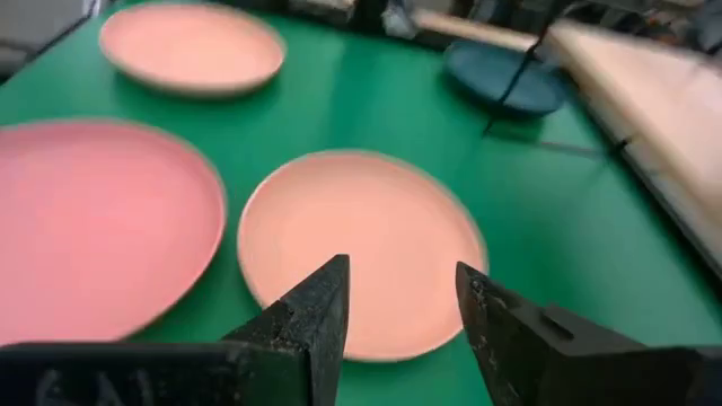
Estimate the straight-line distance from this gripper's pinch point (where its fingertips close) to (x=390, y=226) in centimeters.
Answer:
21.1

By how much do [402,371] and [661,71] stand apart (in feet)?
1.227

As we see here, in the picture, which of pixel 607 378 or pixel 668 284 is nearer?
pixel 607 378

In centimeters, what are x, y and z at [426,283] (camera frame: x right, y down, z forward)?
(5.1, 6.3, 29.0)

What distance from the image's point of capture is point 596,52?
34.0 centimetres

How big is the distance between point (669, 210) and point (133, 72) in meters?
0.633

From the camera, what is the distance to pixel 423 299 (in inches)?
10.98

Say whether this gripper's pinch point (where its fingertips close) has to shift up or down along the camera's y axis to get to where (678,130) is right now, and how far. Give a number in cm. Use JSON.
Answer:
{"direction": "up", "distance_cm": 7.2}

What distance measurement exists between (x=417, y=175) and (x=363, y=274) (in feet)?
0.373

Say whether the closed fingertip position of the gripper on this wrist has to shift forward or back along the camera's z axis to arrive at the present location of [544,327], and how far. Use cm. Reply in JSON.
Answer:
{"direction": "back", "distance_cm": 4.6}

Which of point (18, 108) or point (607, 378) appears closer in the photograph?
point (607, 378)

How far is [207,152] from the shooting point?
12.88 inches

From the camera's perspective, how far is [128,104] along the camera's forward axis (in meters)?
0.342

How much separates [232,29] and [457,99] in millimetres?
310

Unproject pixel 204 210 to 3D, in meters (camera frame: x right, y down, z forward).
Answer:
(-0.117, 0.004, 0.271)

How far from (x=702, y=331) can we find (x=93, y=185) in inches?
21.12

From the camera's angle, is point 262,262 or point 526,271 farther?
point 526,271

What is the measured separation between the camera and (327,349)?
7.6 centimetres

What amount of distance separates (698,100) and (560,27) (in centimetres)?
13.8

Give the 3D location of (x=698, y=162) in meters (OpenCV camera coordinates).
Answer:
(0.215, -0.026, 0.231)

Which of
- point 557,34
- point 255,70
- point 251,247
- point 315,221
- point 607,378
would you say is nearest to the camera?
point 607,378

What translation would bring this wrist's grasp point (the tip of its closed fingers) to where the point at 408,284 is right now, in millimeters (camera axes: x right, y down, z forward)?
(26, 44, 176)

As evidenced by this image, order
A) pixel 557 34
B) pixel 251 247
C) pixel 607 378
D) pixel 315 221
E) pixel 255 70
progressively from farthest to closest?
pixel 255 70
pixel 557 34
pixel 315 221
pixel 251 247
pixel 607 378

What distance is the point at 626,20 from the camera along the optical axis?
2595mm

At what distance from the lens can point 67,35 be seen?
1.292ft

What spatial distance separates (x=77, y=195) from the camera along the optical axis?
10.27 inches

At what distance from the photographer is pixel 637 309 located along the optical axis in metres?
0.335
